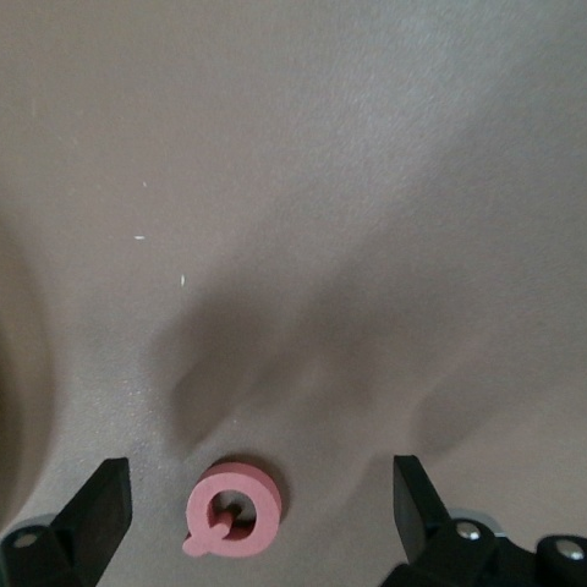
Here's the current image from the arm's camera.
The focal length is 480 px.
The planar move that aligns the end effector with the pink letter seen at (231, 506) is 0.011 meters left and 0.019 meters down.
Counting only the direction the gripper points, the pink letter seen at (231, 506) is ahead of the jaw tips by 0.007 meters.
